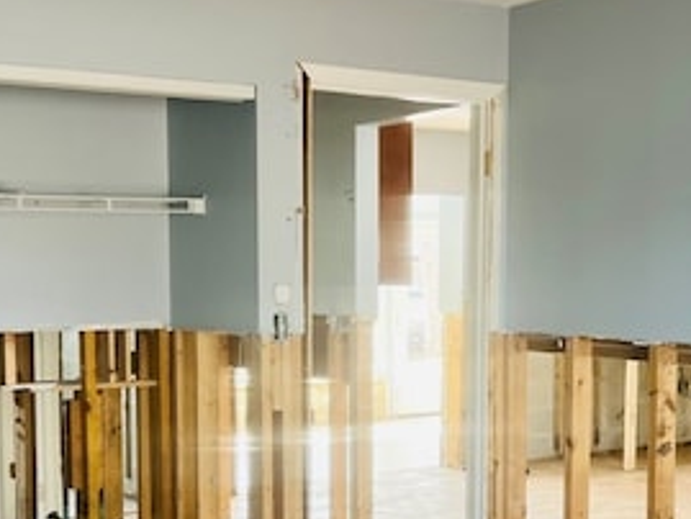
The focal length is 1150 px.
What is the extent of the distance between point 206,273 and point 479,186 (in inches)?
45.8

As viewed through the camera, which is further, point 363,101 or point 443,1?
point 363,101

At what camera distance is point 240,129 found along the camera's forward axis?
14.1 ft

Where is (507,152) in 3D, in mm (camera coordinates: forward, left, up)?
(4706, -655, 423)

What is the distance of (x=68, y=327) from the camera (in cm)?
449

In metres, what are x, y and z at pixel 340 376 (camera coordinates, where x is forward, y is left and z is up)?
(5.87, 0.03, -0.61)

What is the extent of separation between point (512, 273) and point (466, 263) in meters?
0.22

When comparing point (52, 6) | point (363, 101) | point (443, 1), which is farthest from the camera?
point (363, 101)

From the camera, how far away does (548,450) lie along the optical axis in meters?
9.93

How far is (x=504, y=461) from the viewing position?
4.65 m

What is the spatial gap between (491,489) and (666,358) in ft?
3.43

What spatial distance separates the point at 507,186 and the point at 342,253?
1.47 meters

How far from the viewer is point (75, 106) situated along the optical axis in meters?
4.55

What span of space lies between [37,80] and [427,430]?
6157 mm

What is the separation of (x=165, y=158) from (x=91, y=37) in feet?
2.98

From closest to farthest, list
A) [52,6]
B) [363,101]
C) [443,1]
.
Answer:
[52,6]
[443,1]
[363,101]

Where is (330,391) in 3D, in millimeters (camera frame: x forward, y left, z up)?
(5883, 79, -686)

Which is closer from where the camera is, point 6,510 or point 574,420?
point 574,420

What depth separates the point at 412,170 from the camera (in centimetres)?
739

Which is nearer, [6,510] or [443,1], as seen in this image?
[443,1]

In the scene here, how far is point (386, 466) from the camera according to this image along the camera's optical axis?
8.91 m

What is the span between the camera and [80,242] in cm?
456

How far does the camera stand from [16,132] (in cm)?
440
